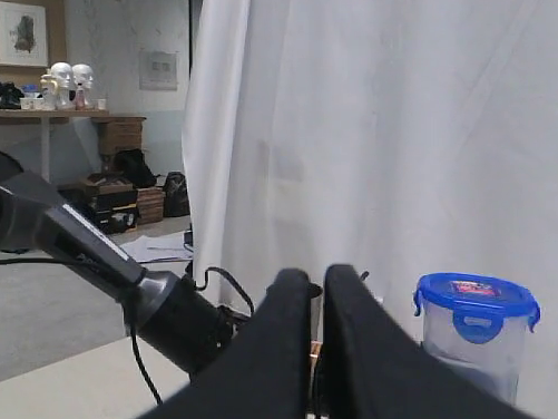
How far does the camera sit from point (152, 367)? Round it. Tell me briefly. -> Looks like 0.94m.
closest to cam between point (215, 410) and point (31, 165)? Answer in a sentence. -> Pretty sure it's point (215, 410).
Between point (331, 289) and point (123, 204), what's closest to the camera? Answer in a sentence. -> Point (331, 289) sits closer.
am i right that point (412, 214) is further from camera than point (103, 330)
True or false? -> false
